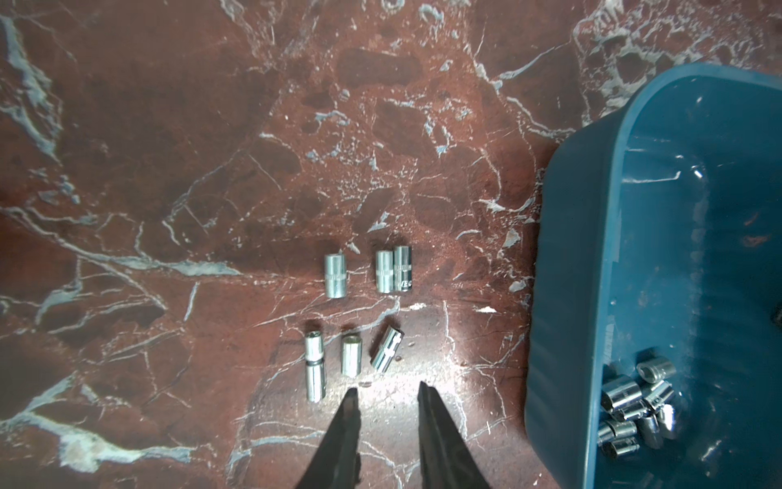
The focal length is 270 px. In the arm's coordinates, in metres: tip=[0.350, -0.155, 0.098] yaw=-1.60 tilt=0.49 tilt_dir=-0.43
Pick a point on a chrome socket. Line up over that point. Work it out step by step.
Chrome socket: pixel (392, 338)
Where the gripper would land: (364, 324)
Gap right in the image ≈ 0.015 m
Gap up in the image ≈ -0.007 m
Image right, in the arm's axes = (cos(yaw), sin(yaw)) = (cos(-1.60), sin(-1.60)) = (-0.029, -1.000)
Image up, in the arm's axes = (-sin(yaw), cos(yaw)) = (1.000, -0.029)
Move = gap right · image right + gap up · image up = 0.015 · (-0.029, -1.000) + (-0.007) · (1.000, -0.029) = (-0.007, -0.015) m
Goal = tip + move = (0.350, -0.155) + (-0.007, -0.015) = (0.343, -0.170) m
Distance to move = √((-0.007)² + (-0.015)²) = 0.017 m
Lined up before the move (within 0.02 m)? 0.017 < 0.02, so yes
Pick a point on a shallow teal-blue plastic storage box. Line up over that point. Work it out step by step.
Shallow teal-blue plastic storage box: pixel (661, 240)
Where the gripper would land: (364, 324)
Gap right in the image ≈ 0.222 m
Gap up in the image ≈ 0.049 m
Image right, in the arm's axes = (cos(yaw), sin(yaw)) = (cos(-1.60), sin(-1.60)) = (-0.029, -1.000)
Image up, in the arm's axes = (-sin(yaw), cos(yaw)) = (1.000, -0.029)
Move = gap right · image right + gap up · image up = 0.222 · (-0.029, -1.000) + 0.049 · (1.000, -0.029) = (0.043, -0.223) m
Goal = tip + move = (0.350, -0.155) + (0.043, -0.223) = (0.393, -0.378) m
Distance to move = √(0.043² + (-0.223)²) = 0.227 m
Lined up before the move (within 0.02 m)? 0.227 ≥ 0.02, so no
